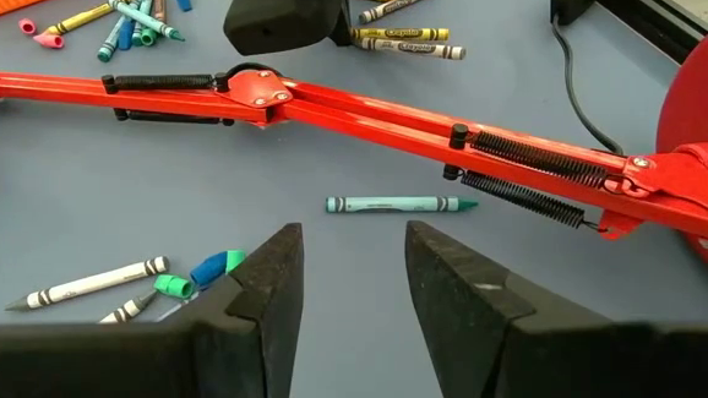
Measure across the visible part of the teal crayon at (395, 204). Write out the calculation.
Real span ≈ 9.0 cm
Endpoints: (326, 205), (477, 203)
Span in pixels = sqrt((477 - 326)^2 + (205 - 203)^2) = 151 px
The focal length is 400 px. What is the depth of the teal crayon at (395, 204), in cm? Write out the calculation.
Distance = focal length * real span / span in pixels = 400 * 9.0 / 151 = 23.8 cm
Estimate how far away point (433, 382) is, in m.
0.19
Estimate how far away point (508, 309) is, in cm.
6.1
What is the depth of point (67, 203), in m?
0.26
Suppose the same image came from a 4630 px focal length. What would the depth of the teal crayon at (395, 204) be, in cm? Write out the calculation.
Distance = focal length * real span / span in pixels = 4630 * 9.0 / 151 = 276.0 cm
